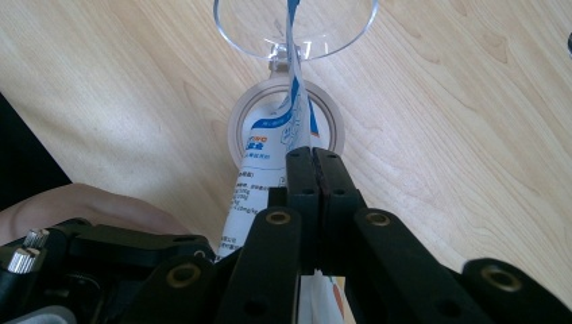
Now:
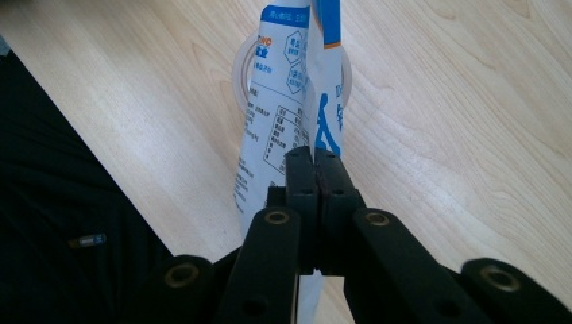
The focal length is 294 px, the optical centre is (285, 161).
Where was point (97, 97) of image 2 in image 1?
[85, 136]
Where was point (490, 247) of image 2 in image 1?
hidden
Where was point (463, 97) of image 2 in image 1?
[447, 138]
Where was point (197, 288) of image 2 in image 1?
on the gripper
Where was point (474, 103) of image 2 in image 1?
[457, 143]
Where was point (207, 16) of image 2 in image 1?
[199, 55]
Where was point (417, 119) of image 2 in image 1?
[404, 159]
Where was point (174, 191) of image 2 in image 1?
hidden
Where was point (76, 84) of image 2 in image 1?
[63, 122]
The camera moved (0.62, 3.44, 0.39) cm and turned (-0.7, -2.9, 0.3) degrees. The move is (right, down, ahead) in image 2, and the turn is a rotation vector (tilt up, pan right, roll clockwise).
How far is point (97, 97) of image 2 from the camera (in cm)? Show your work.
In image 1: (85, 136)
Lens distortion: small
Corrected for the turn = (85, 136) rotated by (0.7, 2.9, -0.3) degrees = (106, 134)
Shift in y = 134 - 97 = 37 px
Pixels from centre = 134 - 161 = -27 px
Depth = (focal length × move down - pixels from centre × move ahead) / shift = (294 × 3.44 - (-27) × 0.39) / 37 = (1011.36 - (-10.53)) / 37 = 1021.89 / 37 = 27.6 cm
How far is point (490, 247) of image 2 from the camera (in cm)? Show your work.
In image 1: hidden, so can't triangulate
Estimated depth ≈ 28.8 cm
